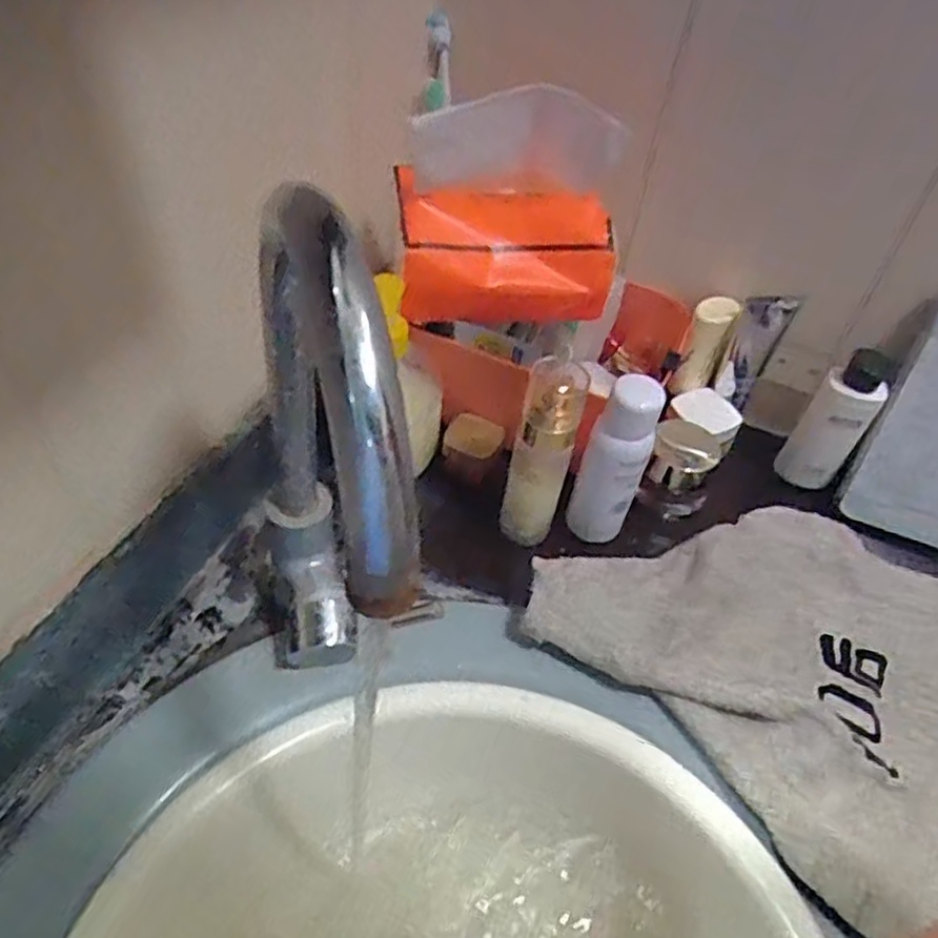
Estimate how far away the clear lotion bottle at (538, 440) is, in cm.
53.6
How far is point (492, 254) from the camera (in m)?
0.507
